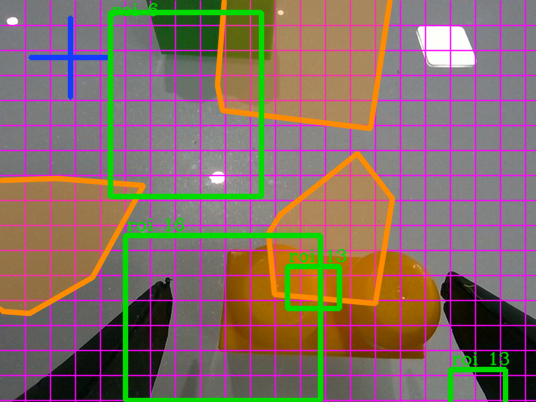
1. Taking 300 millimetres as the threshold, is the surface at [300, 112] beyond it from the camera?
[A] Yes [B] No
B
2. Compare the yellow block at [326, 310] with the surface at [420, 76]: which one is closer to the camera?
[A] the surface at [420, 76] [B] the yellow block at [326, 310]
B
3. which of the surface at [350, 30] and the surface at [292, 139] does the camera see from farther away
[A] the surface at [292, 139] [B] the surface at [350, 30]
B
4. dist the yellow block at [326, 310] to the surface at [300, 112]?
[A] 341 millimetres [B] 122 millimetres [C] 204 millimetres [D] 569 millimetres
B
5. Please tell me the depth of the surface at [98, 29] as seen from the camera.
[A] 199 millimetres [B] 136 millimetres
A
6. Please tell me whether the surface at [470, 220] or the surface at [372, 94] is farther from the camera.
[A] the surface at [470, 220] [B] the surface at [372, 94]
B
